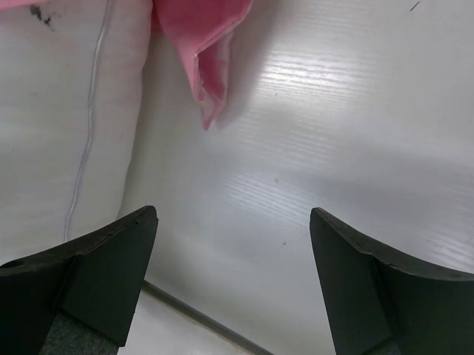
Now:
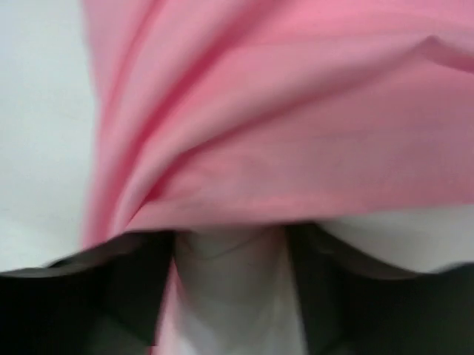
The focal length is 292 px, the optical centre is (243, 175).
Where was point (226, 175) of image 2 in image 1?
out of view
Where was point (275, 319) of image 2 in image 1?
out of view
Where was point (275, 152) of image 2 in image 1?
out of view
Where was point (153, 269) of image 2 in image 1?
on the gripper
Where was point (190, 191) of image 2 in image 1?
out of view
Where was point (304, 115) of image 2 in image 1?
out of view
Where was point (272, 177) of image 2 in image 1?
out of view
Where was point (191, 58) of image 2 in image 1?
out of view
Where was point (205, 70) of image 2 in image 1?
out of view
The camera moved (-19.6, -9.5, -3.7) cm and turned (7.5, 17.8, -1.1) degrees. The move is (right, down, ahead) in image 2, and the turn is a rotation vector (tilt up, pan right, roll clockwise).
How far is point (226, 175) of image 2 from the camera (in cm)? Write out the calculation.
In image 1: out of view, so can't triangulate
Depth ~ 11.9 cm
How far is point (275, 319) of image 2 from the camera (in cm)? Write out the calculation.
In image 1: out of view, so can't triangulate
Depth ~ 12.9 cm
